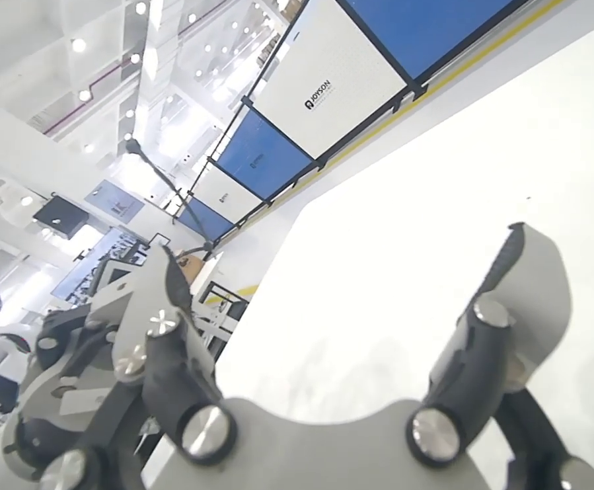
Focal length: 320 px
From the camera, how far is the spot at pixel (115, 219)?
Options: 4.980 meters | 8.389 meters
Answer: 4.980 meters
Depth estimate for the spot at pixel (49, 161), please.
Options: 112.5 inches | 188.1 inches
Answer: 188.1 inches
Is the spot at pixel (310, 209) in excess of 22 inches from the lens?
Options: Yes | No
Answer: Yes
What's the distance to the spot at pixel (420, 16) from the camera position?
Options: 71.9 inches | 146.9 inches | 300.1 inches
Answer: 71.9 inches
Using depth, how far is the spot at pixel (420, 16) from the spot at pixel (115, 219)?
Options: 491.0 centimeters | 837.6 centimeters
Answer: 491.0 centimeters
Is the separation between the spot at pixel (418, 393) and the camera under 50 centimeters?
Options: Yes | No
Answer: Yes
